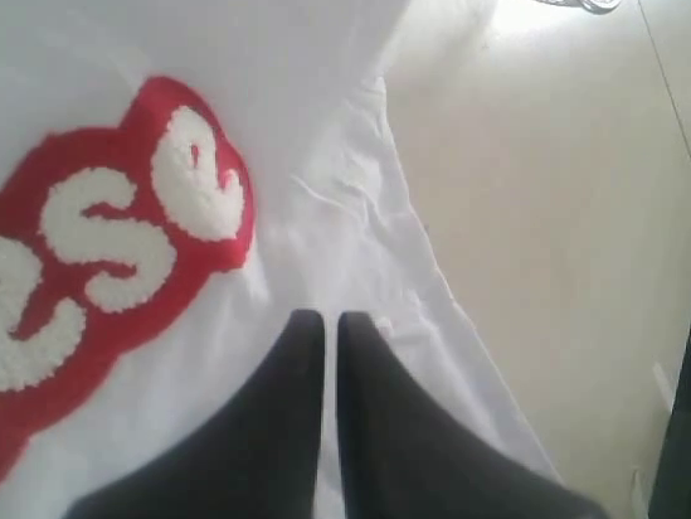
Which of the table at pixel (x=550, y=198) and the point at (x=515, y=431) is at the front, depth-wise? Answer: the point at (x=515, y=431)
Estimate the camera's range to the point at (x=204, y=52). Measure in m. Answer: approx. 0.229m
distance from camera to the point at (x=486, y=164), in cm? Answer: approx. 38.3cm
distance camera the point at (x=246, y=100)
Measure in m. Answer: approx. 0.243m
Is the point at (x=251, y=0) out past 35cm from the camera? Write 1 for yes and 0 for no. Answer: 0
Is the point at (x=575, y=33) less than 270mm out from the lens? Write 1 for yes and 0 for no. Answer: 0
